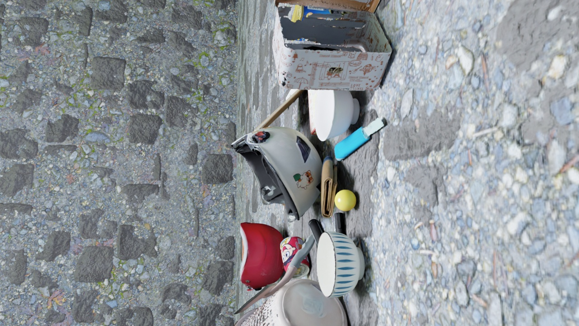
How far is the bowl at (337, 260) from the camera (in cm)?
75.1
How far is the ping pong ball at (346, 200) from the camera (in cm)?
77.8
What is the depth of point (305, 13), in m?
0.924
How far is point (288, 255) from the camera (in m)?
1.054
